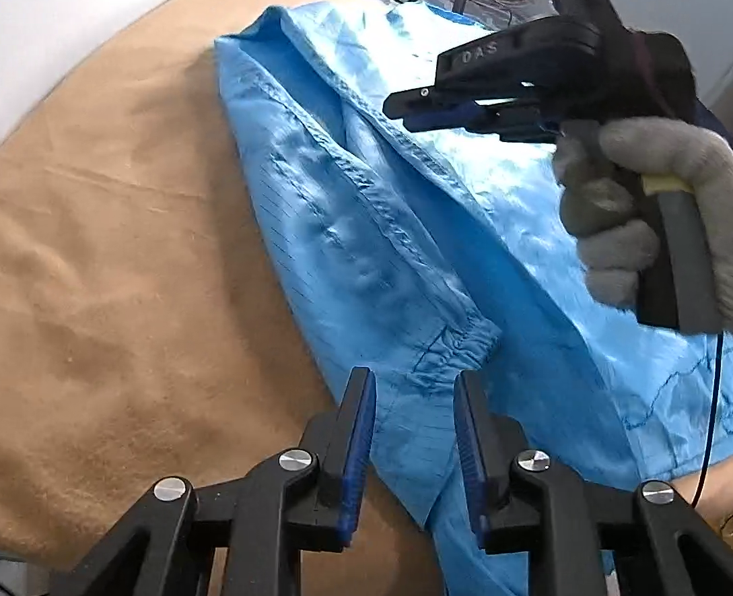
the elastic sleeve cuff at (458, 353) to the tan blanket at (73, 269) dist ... 7.9 in
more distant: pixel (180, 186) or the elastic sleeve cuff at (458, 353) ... pixel (180, 186)
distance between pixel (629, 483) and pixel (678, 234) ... 4.7 in
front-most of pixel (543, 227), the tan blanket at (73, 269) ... the tan blanket at (73, 269)
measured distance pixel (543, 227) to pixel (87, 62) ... 16.9 in
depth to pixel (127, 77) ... 10.6 in
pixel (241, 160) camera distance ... 9.7 in
